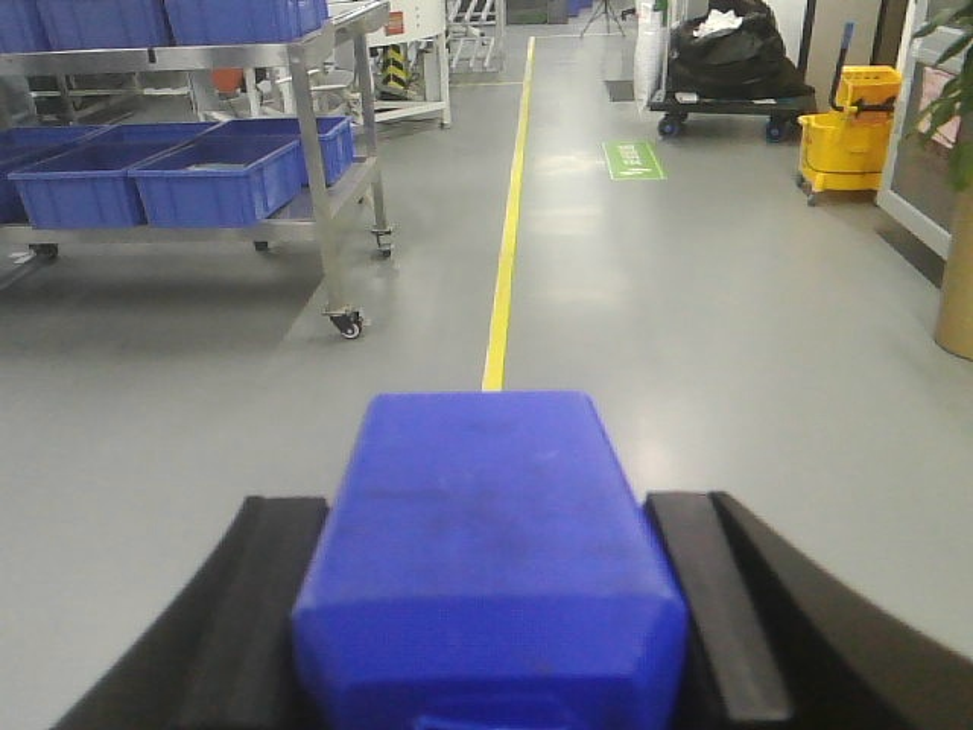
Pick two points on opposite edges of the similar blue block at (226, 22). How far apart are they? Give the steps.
Physical size ≈ 39.5 cm
Edges: (171, 22), (323, 22)
Size in pixels = 323 − 171 = 152 px
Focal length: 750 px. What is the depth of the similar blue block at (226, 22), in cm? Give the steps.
Depth = focal length × physical size / size in pixels = 750 × 39.5 / 152 = 194.9 cm
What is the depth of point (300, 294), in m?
2.62
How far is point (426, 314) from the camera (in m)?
2.43
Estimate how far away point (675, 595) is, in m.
0.08
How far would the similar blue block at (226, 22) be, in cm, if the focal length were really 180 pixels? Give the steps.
Depth = focal length × physical size / size in pixels = 180 × 39.5 / 152 = 46.8 cm
